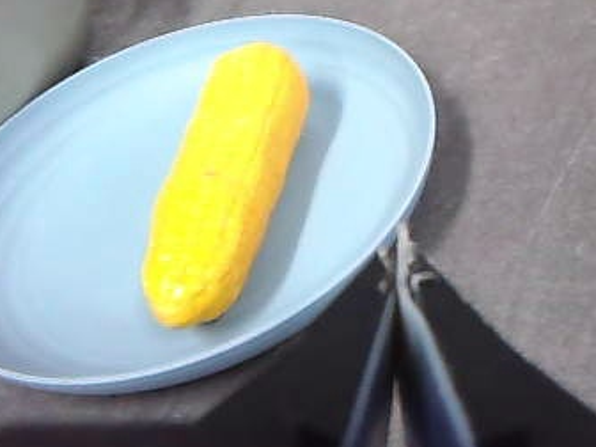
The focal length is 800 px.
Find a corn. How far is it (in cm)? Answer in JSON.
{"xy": [220, 188], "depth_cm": 26.8}
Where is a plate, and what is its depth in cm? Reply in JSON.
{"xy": [36, 233], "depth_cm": 31.6}
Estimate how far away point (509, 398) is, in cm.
8.4
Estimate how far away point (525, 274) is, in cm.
25.9
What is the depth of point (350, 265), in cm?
26.3
